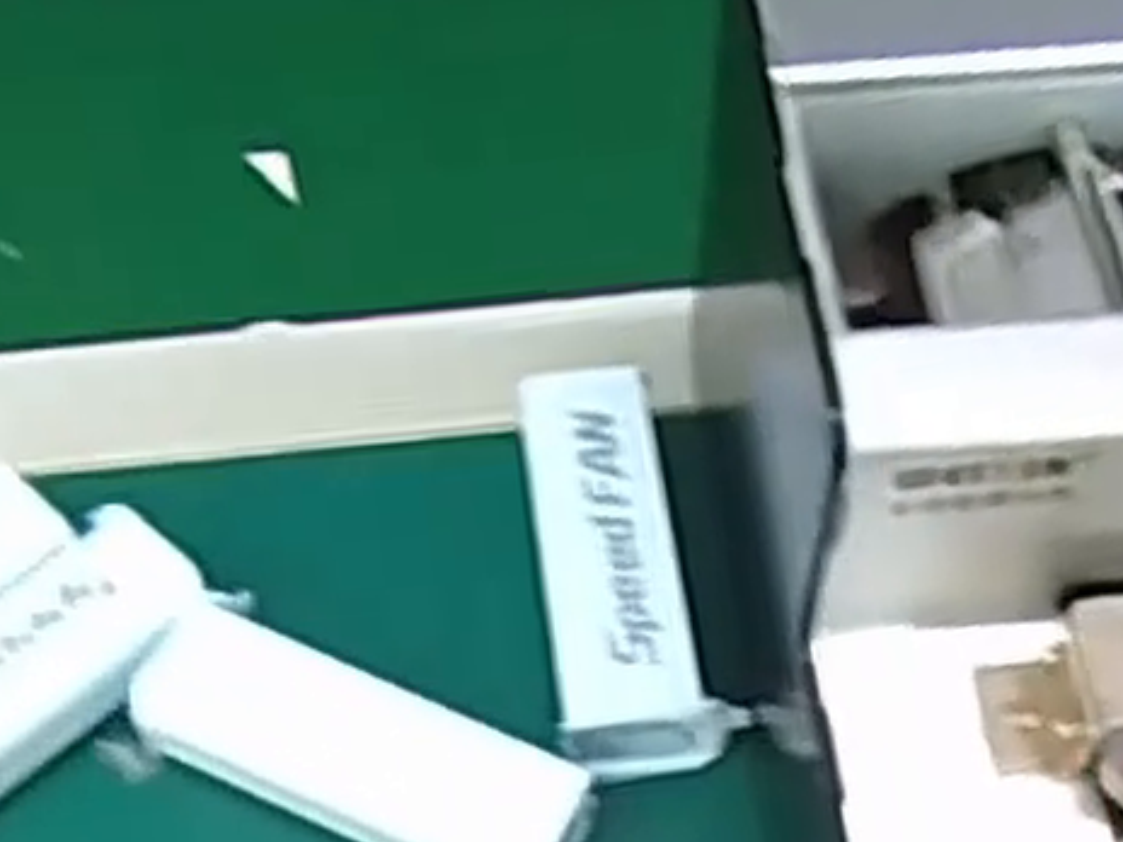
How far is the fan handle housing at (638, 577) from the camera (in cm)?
45.6
